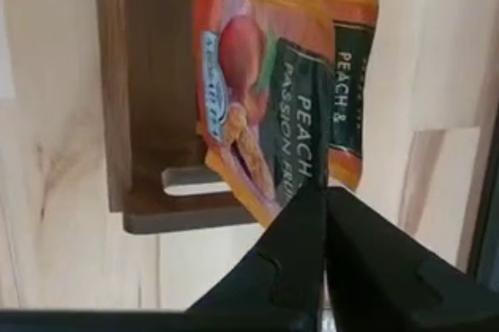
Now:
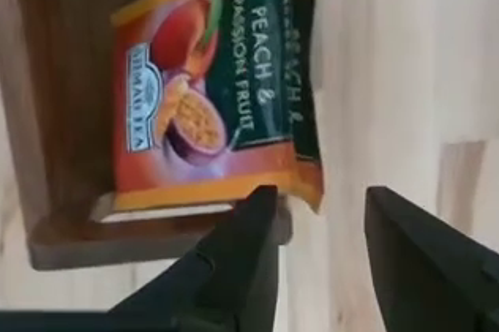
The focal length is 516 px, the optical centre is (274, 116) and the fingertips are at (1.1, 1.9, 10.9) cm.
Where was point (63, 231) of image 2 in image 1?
[149, 203]
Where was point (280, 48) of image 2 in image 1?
[354, 83]
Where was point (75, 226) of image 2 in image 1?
[156, 198]
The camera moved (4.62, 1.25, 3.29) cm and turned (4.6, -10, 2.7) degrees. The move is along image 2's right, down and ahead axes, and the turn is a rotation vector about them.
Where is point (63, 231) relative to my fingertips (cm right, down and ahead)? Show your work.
Match in image 1: (149, 203)
Lens distortion: small
Without the rotation = (149, 203) rotated by (-4.6, 10, -2.7) degrees = (245, 247)
Disparity in x = 245 - 63 = 182 px
Pixels from centre = 245 - 274 = -29 px
Depth = (focal length × move right - pixels from centre × move ahead) / disparity = (516 × 4.62 - (-29) × 3.29) / 182 = (2383.92 - (-95.41)) / 182 = 2479.33 / 182 = 13.6 cm
Right of the camera = (x - centre x) × depth / focal length = (63 - 274) × 13.6 / 516 = -5.6 cm
Down from the camera = (y - centre y) × depth / focal length = (231 - 116) × 13.6 / 516 = 3.0 cm
From the fingertips = (right, down, depth) - fingertips = (-5.6, 3.0, 13.6) - (1.1, 1.9, 10.9) = (-6.7, 1.1, 2.7) cm
Between the fingers? no
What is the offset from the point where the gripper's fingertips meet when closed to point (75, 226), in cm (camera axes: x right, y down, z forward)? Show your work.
Match in image 1: (156, 198)
Lens distortion: small
Without the rotation = (156, 198) rotated by (-4.6, 10, -2.7) degrees = (252, 242)
Disparity in x = 252 - 75 = 177 px
Pixels from centre = 252 - 274 = -22 px
Depth = (focal length × move right - pixels from centre × move ahead) / disparity = (516 × 4.62 - (-22) × 3.29) / 177 = (2383.92 - (-72.38)) / 177 = 2456.3 / 177 = 13.9 cm
Right of the camera = (x - centre x) × depth / focal length = (75 - 274) × 13.9 / 516 = -5.4 cm
Down from the camera = (y - centre y) × depth / focal length = (226 - 116) × 13.9 / 516 = 3.0 cm
From the fingertips = (right, down, depth) - fingertips = (-5.4, 3.0, 13.9) - (1.1, 1.9, 10.9) = (-6.5, 1.1, 3.0) cm
Between the fingers? no
